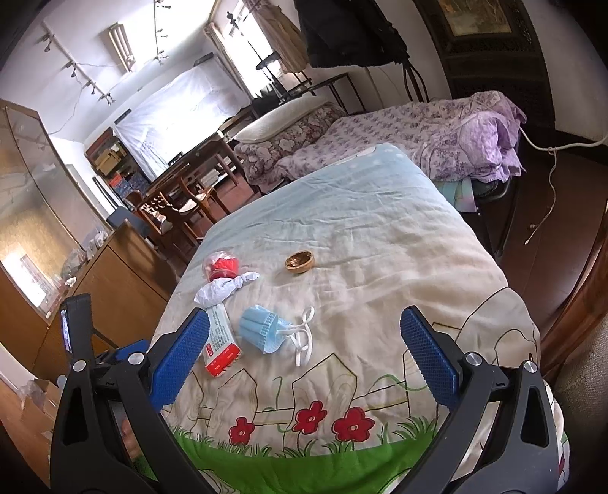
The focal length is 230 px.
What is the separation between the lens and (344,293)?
21.0 centimetres

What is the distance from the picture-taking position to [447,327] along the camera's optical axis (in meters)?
0.134

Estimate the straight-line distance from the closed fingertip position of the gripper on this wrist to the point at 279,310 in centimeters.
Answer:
11.5

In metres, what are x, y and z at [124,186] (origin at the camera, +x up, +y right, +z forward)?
(0.874, -2.776, 2.726)

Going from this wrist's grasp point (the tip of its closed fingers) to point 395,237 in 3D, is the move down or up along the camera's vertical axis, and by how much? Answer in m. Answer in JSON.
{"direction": "up", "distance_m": 0.042}

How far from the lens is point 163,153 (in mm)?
2756

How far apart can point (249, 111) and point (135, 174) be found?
6.683 feet

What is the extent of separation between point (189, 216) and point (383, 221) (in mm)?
1405

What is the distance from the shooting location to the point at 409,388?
0.117 m

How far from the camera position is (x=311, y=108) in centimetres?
146.9

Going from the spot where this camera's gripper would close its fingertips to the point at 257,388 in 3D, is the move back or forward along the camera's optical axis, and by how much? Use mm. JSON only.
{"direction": "forward", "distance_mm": 47}

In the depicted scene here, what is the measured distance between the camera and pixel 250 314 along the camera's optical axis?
208mm

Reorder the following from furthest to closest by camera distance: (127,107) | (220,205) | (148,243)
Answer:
(127,107) > (220,205) > (148,243)

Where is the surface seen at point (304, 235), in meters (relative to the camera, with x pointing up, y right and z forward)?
(0.011, -0.001, 0.317)

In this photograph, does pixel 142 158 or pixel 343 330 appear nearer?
pixel 343 330

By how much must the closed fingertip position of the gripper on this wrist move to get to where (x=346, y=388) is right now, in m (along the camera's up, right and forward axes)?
(-0.067, 0.028, 0.013)

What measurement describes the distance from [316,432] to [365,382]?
51 millimetres

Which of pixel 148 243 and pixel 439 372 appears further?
pixel 148 243

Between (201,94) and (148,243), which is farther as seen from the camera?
(201,94)

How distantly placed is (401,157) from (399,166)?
0.140ft

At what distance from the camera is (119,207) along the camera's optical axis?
2306 millimetres

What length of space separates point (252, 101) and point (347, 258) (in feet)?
11.852

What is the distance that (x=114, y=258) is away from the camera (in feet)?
2.923

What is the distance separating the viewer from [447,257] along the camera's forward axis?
0.569ft

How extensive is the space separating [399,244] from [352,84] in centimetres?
185.9

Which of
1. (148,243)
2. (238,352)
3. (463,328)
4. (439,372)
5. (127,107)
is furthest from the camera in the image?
(127,107)

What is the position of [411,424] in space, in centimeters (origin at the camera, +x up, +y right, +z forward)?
(-11.1, 6.5, 10.0)
